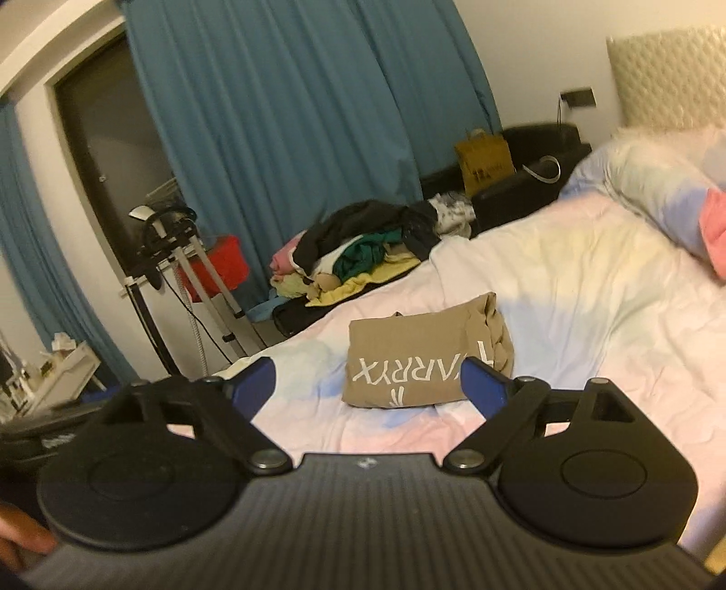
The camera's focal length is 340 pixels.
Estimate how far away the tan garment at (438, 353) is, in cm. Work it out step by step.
Real span ≈ 24.4 cm
Opposite edges: (346, 372), (510, 339)
Apparent span = √((510 - 346)² + (372 - 339)²) = 167 px
Depth = focal length × real span / apparent span = 340 × 24.4 / 167 = 49.7 cm
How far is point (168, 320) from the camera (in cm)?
164.8
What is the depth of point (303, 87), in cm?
141.6
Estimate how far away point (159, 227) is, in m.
1.03
